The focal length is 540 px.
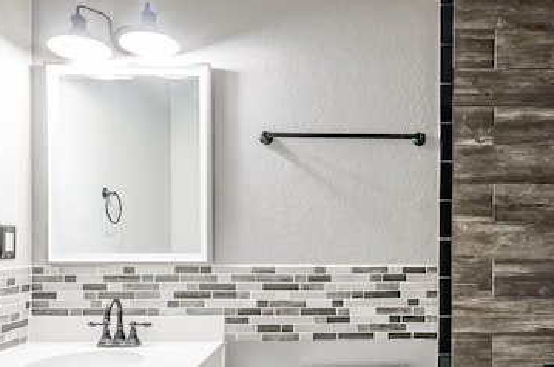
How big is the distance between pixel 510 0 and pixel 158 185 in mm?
1544

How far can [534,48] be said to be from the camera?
2.06 m

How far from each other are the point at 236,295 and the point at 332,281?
0.38 metres

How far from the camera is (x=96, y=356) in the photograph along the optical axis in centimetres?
202

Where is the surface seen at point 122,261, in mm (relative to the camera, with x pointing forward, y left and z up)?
(2174, 590, -308)

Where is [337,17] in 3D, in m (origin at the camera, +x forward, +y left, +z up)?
(2.18, -0.24, 0.65)

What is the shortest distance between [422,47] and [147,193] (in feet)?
4.02

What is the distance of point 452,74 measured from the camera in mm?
2093

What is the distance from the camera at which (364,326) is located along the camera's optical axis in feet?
6.84

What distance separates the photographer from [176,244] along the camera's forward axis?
217 centimetres

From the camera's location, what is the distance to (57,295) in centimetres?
220

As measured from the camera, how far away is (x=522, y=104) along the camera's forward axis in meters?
2.04

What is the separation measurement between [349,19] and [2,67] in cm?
128

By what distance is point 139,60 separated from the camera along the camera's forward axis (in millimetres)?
2245

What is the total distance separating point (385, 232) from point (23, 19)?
160 cm

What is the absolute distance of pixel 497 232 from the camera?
202 centimetres

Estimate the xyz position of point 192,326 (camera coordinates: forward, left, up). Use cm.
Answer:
(213, 32, -56)

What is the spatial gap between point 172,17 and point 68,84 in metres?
0.48
